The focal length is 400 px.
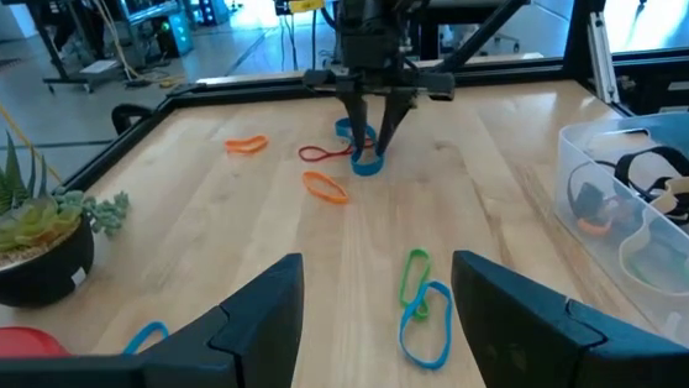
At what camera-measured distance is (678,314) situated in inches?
10.04

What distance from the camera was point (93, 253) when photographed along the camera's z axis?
14.58 inches

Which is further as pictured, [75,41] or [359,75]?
[75,41]

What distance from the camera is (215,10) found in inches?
202.08

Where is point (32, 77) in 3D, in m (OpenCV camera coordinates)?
(-3.486, -1.304, 4.379)

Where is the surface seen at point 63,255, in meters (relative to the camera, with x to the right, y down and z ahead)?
(-0.233, 0.051, 0.325)

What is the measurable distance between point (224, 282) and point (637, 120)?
1.332 feet

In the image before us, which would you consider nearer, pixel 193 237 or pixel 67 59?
pixel 193 237

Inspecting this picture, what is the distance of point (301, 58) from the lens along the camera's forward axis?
3.379 meters

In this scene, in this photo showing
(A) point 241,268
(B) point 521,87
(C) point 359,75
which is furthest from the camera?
(B) point 521,87

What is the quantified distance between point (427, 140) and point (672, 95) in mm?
480

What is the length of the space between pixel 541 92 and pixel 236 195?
1.662ft

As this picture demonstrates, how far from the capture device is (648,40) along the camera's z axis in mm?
2974

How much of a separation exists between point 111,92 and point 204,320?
432.5 centimetres

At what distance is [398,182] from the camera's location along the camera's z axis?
1.504 ft

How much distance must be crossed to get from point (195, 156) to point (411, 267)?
0.364 meters

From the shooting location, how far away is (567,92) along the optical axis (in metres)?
0.635

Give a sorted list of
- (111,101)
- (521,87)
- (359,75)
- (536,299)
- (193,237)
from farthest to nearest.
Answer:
1. (111,101)
2. (521,87)
3. (359,75)
4. (193,237)
5. (536,299)

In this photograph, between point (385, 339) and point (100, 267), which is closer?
point (385, 339)

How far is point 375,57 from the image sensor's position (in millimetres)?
416

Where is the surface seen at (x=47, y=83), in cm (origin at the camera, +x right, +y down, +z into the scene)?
(-284.5, -105.8, 375.6)

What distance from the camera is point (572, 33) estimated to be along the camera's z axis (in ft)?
2.126

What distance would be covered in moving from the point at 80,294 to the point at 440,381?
0.310m
